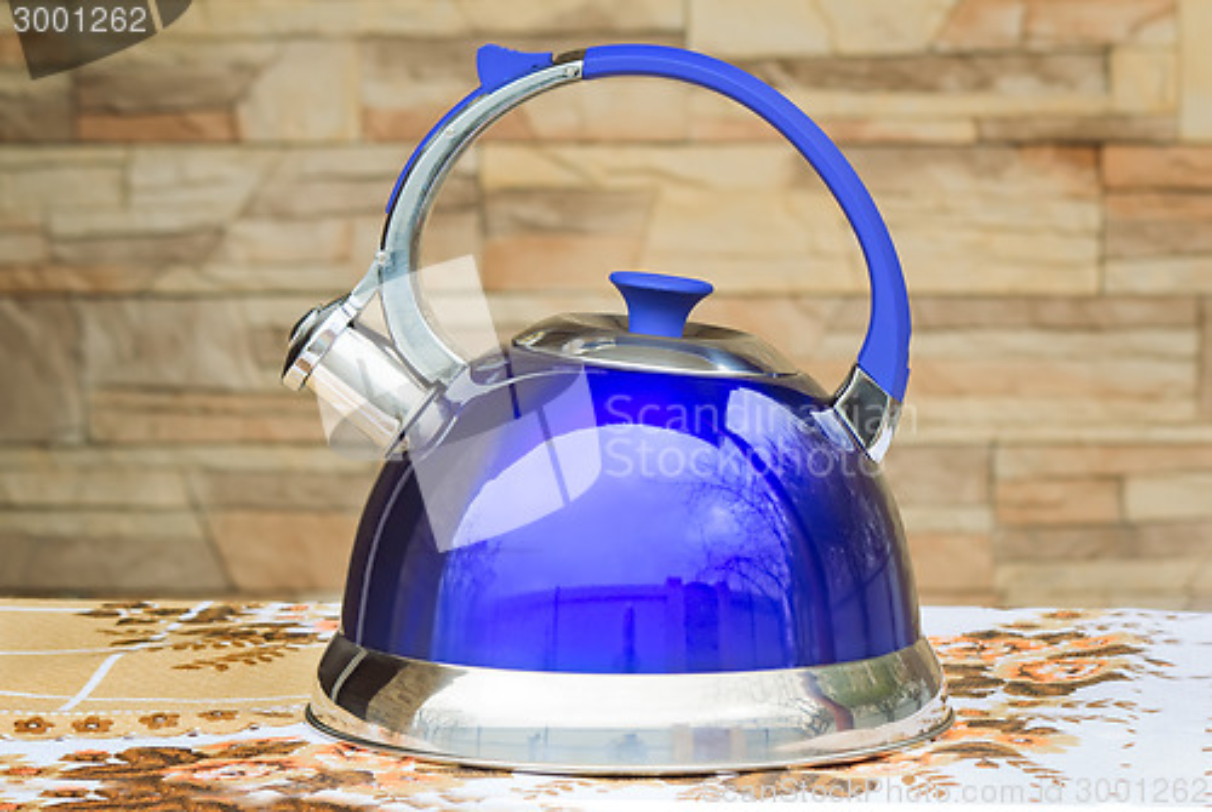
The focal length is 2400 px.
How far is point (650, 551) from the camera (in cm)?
77.2
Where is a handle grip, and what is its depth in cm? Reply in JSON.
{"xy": [660, 64], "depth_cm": 82.4}
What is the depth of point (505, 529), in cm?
78.2
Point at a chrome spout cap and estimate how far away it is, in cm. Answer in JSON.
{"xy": [357, 376], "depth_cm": 85.1}
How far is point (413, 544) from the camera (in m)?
0.801
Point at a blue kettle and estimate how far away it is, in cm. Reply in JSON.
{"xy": [619, 505], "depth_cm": 77.9}
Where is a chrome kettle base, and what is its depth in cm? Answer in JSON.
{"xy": [629, 713], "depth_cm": 76.1}
